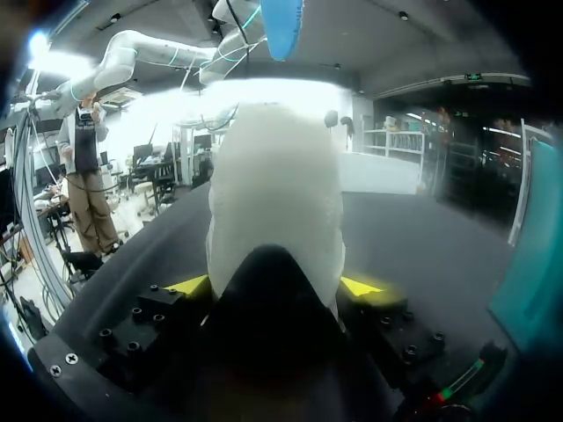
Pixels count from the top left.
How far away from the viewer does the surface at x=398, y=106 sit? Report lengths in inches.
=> 142.2
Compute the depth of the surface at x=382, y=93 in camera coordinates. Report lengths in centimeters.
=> 362.7
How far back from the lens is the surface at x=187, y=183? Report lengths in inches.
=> 78.7
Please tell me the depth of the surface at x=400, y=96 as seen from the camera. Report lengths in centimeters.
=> 321.2
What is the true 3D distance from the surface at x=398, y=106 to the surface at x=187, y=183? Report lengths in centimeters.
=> 533.5
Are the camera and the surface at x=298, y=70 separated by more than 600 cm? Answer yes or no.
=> no
